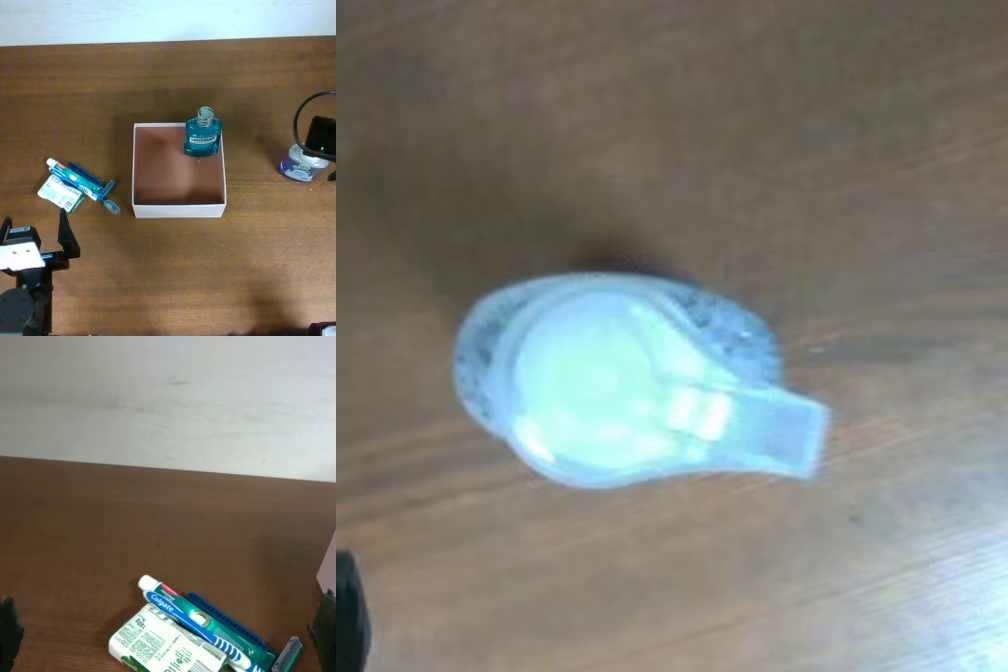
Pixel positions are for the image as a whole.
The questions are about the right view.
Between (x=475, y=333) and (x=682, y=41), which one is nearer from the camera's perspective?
(x=475, y=333)

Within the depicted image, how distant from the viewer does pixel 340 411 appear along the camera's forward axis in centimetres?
30.3

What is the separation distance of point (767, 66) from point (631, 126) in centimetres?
5.6

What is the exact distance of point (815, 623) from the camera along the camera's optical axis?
302 millimetres

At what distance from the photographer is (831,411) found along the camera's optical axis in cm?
30.3

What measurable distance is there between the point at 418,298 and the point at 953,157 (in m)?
0.21

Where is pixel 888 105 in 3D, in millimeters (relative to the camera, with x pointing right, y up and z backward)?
(82, 88, -304)

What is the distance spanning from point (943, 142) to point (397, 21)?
212 millimetres

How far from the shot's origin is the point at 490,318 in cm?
20.7

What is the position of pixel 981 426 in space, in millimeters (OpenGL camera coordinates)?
(115, -33, -303)

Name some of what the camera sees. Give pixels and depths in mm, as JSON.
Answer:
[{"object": "pump bottle", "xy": [613, 376], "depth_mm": 189}]

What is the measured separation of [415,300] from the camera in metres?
0.30

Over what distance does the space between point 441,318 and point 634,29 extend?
0.13m

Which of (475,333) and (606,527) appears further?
(606,527)

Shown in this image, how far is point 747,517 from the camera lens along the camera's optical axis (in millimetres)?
303

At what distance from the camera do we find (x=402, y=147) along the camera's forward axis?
30.4 centimetres

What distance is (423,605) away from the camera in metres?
0.30
